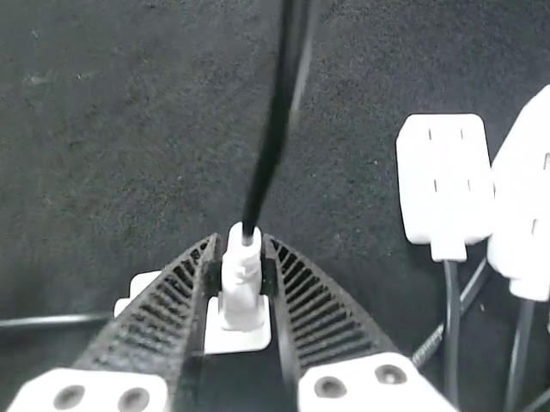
Estimate the physical length of the white plug @ <443, 166> from the picture. Give it in centimetres. Number only.
5.6
